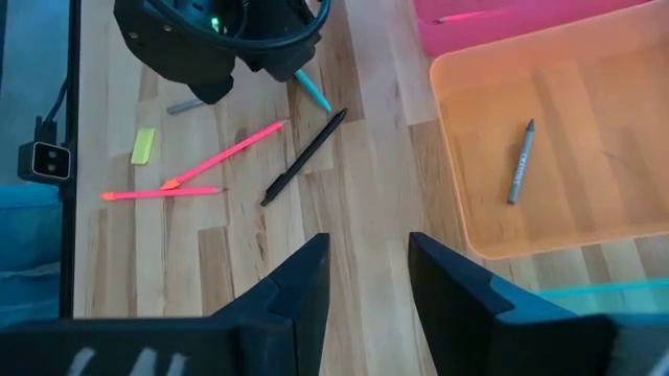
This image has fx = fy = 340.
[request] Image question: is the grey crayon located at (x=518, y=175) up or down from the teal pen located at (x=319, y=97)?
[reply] down
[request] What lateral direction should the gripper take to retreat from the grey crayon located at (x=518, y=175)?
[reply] left
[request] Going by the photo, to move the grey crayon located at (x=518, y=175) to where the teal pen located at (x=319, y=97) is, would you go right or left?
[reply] left
